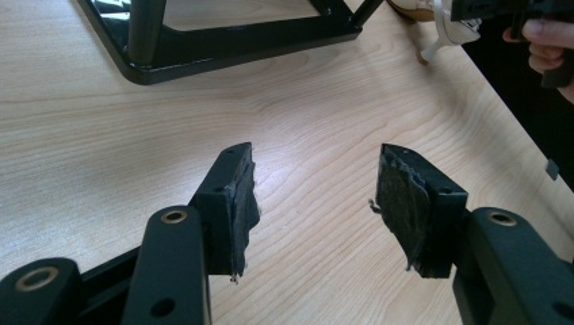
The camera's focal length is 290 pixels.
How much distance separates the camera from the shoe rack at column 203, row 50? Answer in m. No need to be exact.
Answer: 0.21 m.
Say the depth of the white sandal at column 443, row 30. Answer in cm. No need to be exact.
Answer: 37 cm.
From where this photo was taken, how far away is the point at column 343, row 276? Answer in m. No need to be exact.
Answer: 0.20 m.
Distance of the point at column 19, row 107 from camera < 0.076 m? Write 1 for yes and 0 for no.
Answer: 0
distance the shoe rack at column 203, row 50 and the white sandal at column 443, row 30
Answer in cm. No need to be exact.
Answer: 32 cm.
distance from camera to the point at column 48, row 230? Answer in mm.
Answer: 133 mm.
